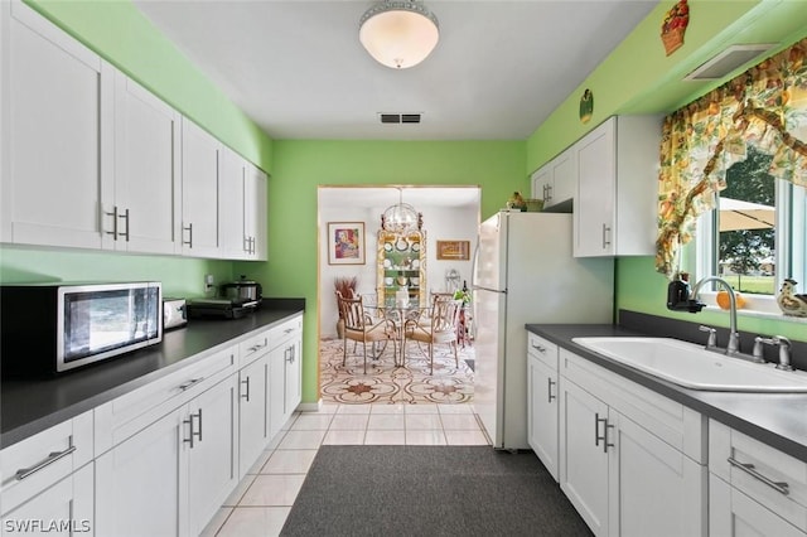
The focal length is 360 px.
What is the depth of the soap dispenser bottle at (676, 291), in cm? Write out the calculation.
Edge pixels: (679, 272), (677, 311)
Actual size ≈ 17.2 cm
Size in pixels = sqrt((679 - 677)^2 + (311 - 272)^2) = 39 px
Distance from the camera = focal length * actual size / size in pixels = 360 * 17.2 / 39 = 158.8 cm
